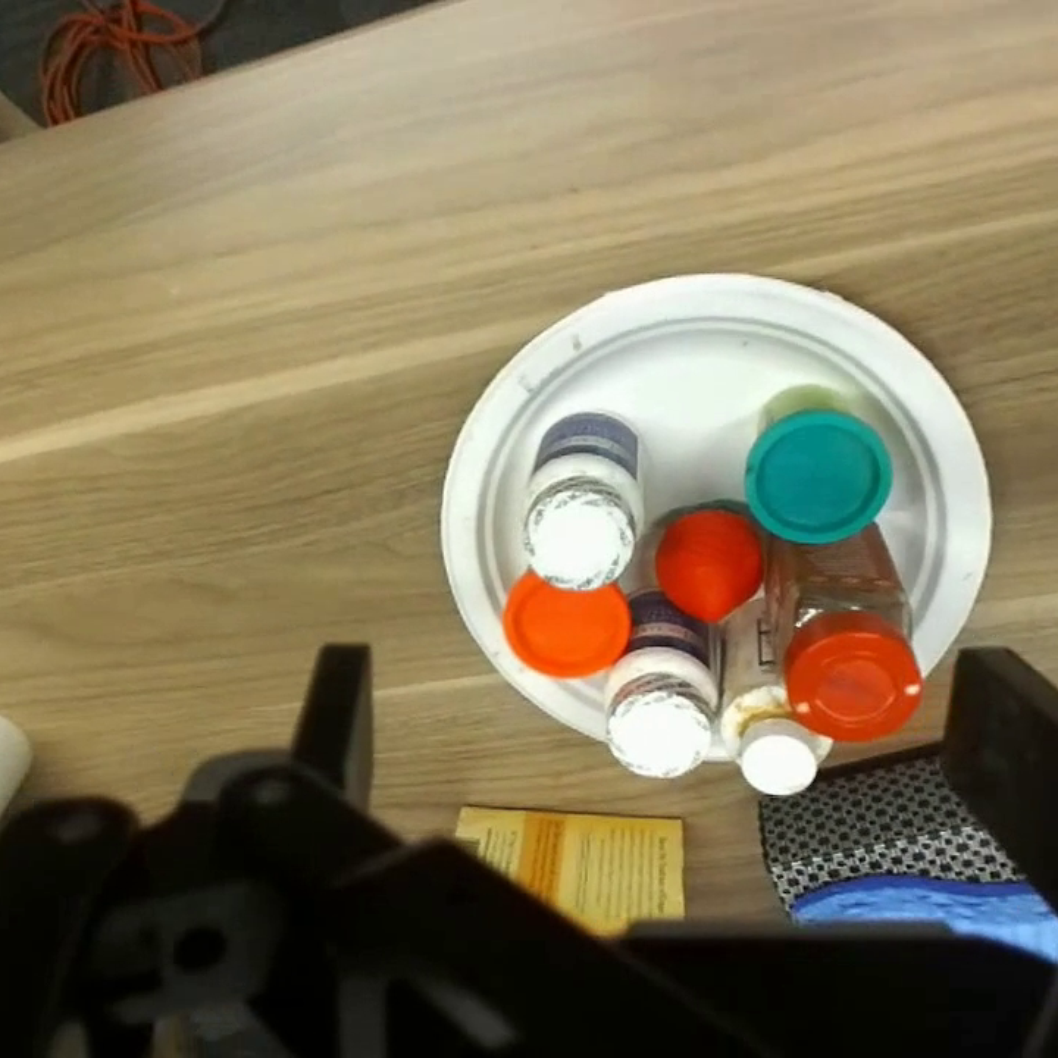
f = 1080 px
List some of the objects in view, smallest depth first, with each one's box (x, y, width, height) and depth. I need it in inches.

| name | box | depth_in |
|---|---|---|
| orange plastic cap | [785, 611, 138, 130] | 14.0 |
| red-capped clear bottle | [764, 525, 159, 217] | 14.4 |
| white-capped small bottle | [523, 413, 122, 178] | 14.9 |
| white-capped small bottle | [719, 597, 114, 199] | 15.4 |
| teal-lidded container | [744, 385, 148, 160] | 15.4 |
| white-capped small bottle | [607, 589, 112, 188] | 15.9 |
| white plate | [441, 275, 551, 466] | 16.9 |
| orange plastic cap | [655, 510, 108, 113] | 17.0 |
| orange plastic cap | [503, 572, 129, 107] | 17.0 |
| yellow paper packet | [454, 807, 231, 128] | 19.4 |

